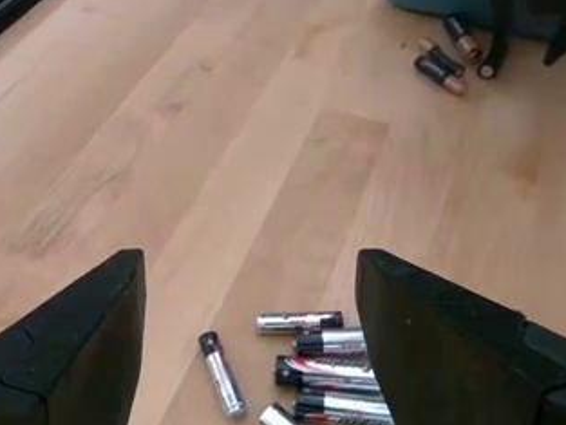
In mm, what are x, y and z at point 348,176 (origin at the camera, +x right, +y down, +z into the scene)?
(39, -23, 376)

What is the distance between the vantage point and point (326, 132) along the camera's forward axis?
40.4 centimetres

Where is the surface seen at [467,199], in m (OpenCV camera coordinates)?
(0.107, -0.008, 0.364)

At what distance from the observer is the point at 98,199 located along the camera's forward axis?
14.33 inches

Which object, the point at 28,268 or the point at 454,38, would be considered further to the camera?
the point at 454,38

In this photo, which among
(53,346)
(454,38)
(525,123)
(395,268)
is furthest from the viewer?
(454,38)

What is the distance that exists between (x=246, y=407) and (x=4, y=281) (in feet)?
0.52

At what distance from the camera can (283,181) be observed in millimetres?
374

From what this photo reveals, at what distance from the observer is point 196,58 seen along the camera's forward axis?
46.4 centimetres

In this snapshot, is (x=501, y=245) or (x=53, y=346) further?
(x=501, y=245)

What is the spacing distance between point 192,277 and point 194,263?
0.01 meters

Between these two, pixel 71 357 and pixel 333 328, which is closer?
pixel 71 357

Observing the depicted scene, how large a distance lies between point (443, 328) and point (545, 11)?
291 millimetres

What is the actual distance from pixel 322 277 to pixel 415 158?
0.365 feet

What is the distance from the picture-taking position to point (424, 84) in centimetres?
43.7

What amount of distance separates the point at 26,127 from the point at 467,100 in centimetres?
31.7

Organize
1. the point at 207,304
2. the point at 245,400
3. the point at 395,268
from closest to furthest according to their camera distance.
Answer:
the point at 395,268
the point at 245,400
the point at 207,304

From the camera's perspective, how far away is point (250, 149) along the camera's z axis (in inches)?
15.49

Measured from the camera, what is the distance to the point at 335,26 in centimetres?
49.1

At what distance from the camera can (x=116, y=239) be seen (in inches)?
13.50

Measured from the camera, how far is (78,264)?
331 mm

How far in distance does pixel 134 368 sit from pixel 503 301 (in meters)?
0.26

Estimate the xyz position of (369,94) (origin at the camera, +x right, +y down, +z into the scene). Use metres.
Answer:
(0.061, -0.085, 0.430)
